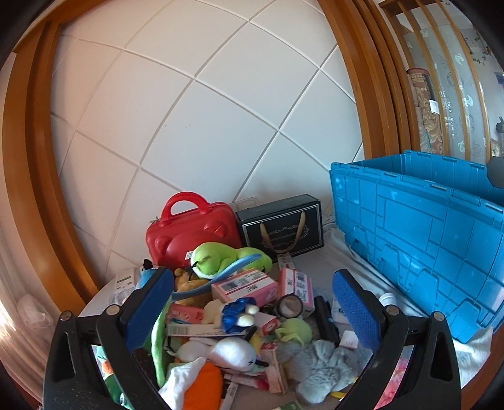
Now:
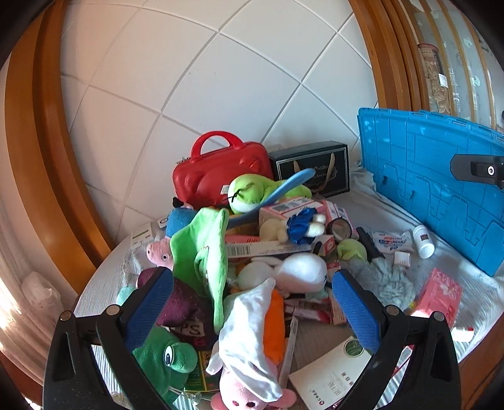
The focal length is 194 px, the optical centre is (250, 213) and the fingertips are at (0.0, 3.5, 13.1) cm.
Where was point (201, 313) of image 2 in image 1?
[149, 374]
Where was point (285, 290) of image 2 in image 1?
[220, 364]
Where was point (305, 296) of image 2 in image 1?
[238, 371]
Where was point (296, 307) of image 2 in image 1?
[235, 375]
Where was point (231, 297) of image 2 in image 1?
[172, 365]
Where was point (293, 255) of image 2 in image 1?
[225, 339]
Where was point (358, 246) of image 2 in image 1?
[299, 328]
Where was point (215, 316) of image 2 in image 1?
[157, 379]
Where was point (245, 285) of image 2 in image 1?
[182, 359]
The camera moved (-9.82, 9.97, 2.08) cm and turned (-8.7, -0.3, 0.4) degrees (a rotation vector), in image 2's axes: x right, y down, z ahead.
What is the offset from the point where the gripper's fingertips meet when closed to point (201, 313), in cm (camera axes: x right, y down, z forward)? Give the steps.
In image 1: (149, 374)
Lens distortion: too large to triangulate
Estimated depth ≈ 20.4 cm
Right of the camera ≈ -5.9 cm
Down from the camera ≈ 11.9 cm
Offset = (right, down, depth) - fingertips = (-5.9, 11.9, 20.4) - (0.0, 3.5, 13.1) = (-5.9, 8.4, 7.3) cm
Would the fingertips close on that exact spot? no
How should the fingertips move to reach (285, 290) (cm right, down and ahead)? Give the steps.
In image 1: (220, 364)
Lens distortion: too large to triangulate
Estimated depth ≈ 25.8 cm
Right of the camera ≈ 5.0 cm
Down from the camera ≈ 10.9 cm
Offset = (right, down, depth) - fingertips = (5.0, 10.9, 25.8) - (0.0, 3.5, 13.1) = (5.0, 7.4, 12.7) cm
Would the fingertips close on that exact spot? no
